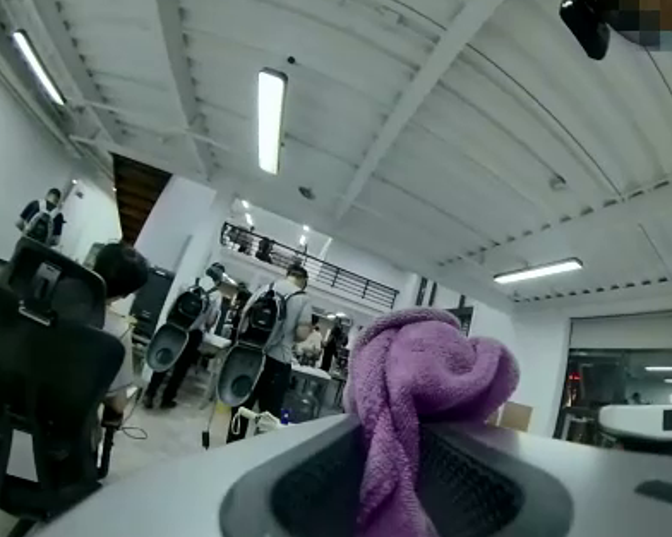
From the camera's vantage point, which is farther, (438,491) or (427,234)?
(427,234)

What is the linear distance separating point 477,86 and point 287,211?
9.269 feet

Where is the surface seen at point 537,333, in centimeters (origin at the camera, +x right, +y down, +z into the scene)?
(351.6, 113.0, 362.8)

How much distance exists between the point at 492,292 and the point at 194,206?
5103mm

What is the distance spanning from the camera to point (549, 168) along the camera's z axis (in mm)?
1567

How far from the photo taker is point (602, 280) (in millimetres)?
2462

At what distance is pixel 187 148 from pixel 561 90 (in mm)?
3961

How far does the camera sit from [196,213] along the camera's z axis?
3509 mm

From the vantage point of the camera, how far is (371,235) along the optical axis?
3854 millimetres

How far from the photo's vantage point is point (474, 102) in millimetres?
1427

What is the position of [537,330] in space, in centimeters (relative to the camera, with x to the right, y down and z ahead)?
(353.1, 107.2, 365.2)

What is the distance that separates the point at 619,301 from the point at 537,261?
1674mm

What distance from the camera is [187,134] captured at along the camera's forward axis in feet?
8.555

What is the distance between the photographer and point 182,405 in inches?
96.45

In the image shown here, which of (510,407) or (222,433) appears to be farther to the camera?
(510,407)

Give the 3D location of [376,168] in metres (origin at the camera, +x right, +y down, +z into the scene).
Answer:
(0.385, -1.008, 2.516)

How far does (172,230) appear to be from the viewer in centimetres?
339.4

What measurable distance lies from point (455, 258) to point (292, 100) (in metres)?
3.006

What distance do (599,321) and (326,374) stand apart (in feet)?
13.935

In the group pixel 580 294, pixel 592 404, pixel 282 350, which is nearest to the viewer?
pixel 282 350

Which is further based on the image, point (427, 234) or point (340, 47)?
point (427, 234)

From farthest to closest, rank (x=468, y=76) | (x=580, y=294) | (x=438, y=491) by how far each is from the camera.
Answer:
(x=580, y=294) > (x=468, y=76) > (x=438, y=491)

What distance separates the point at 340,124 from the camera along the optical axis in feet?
6.975
